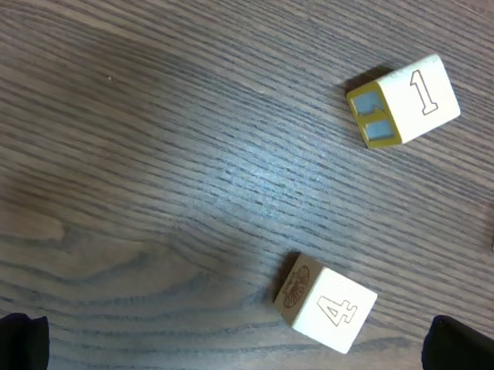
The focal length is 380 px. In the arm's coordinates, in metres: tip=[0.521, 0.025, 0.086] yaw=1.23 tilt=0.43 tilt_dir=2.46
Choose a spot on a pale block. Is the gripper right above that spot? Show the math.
Pale block: at (325, 302)
Where the gripper would land: (191, 264)
Error right in the picture ≈ 0.055 m
Error up in the picture ≈ -0.011 m
Picture right, in the arm's axes = (cos(yaw), sin(yaw)) = (cos(1.23), sin(1.23)) = (0.334, 0.942)
Picture up, in the arm's axes = (-sin(yaw), cos(yaw)) = (-0.942, 0.334)
Move = error right × picture right + error up × picture up = 0.055 × (0.334, 0.942) + (-0.011) × (-0.942, 0.334) = (0.029, 0.048) m
Goal = tip + move = (0.521, 0.025) + (0.029, 0.048) = (0.550, 0.073) m
Distance to move = √(0.029² + 0.048²) = 0.056 m
Lined up (within 0.02 m)? 0.056 ≥ 0.02, so no
